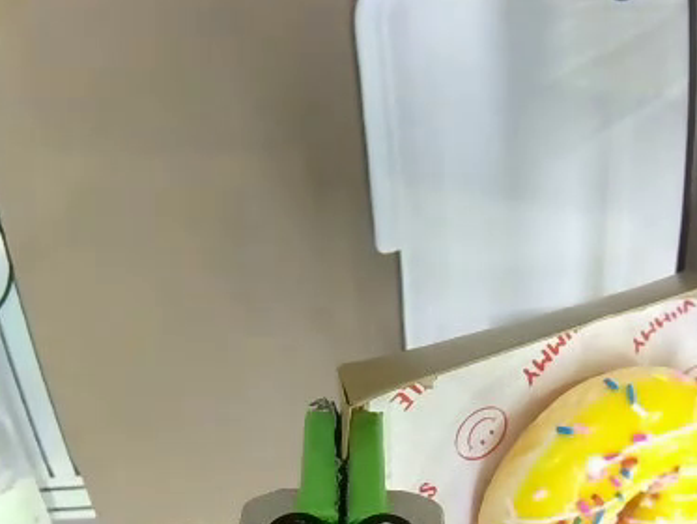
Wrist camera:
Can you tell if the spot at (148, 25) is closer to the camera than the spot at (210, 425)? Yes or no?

Yes

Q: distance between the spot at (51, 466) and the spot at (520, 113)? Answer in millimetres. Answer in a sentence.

Measured in 3D, the distance from the spot at (51, 466) to the spot at (520, 113) is 571 mm.

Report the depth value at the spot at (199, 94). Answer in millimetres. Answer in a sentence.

In camera coordinates, the spot at (199, 94) has a depth of 391 mm.

